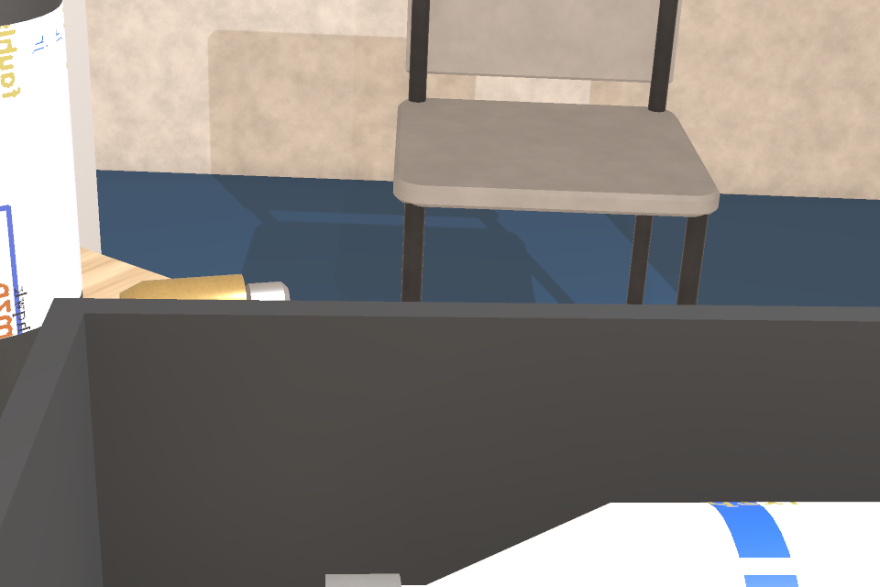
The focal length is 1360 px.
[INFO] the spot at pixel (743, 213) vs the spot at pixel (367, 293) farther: the spot at pixel (743, 213)
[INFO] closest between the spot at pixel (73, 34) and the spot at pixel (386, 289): the spot at pixel (73, 34)
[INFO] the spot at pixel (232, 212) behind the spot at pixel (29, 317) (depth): 9 feet
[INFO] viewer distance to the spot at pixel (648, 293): 9 feet
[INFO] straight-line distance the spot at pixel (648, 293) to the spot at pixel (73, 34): 5 feet
